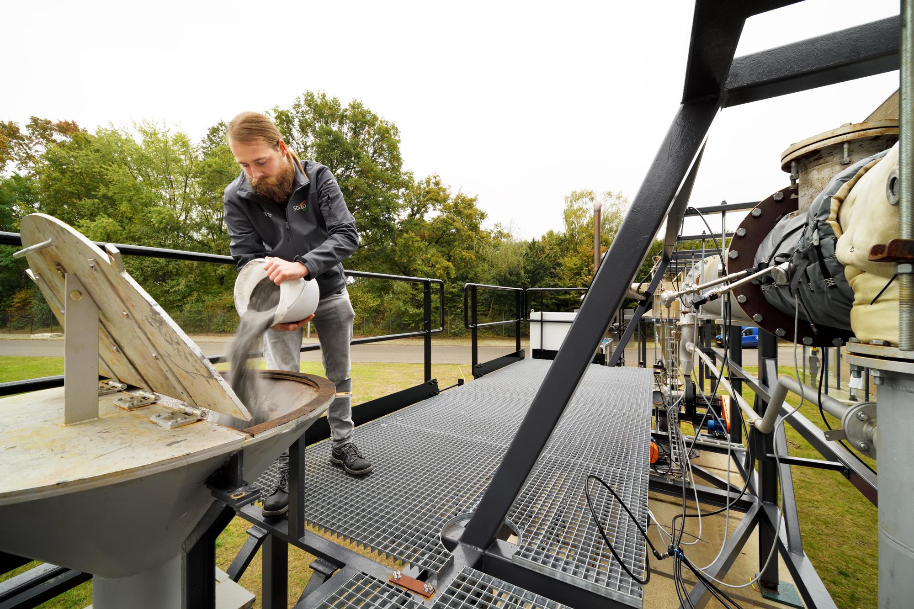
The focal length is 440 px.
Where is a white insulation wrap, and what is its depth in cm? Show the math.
Position in the image: (856, 244)
Edge pixels: (867, 171), (873, 339)
Apparent size = sqrt((873 - 867)^2 + (339 - 171)^2) = 168 px
Real size: about 58.0 cm
Depth = focal length * real size / apparent size = 440 * 58.0 / 168 = 151.9 cm
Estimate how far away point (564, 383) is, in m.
2.239
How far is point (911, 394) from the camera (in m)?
1.405
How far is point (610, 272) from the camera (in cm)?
218.1
